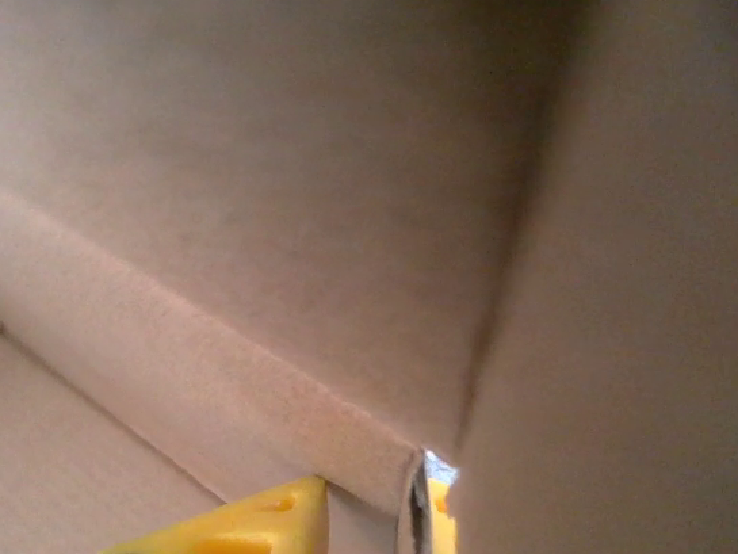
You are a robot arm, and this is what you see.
The camera is separated from the surface at [279, 520] by seventy-two millimetres.
The camera is separated from the surface at [244, 541] by sixty-nine millimetres.
The camera is separated from the surface at [427, 531] by sixty-eight millimetres.
The camera is separated from the surface at [232, 539] by sixty-eight millimetres.
